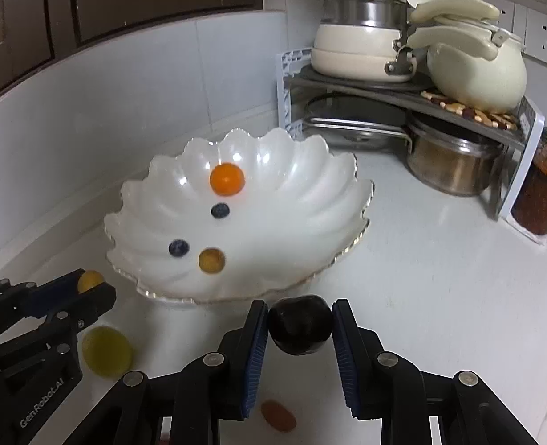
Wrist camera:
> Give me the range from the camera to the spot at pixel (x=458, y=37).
19.6cm
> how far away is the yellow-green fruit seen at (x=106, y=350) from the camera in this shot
17.9cm
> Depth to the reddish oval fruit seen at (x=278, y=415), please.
16.2cm
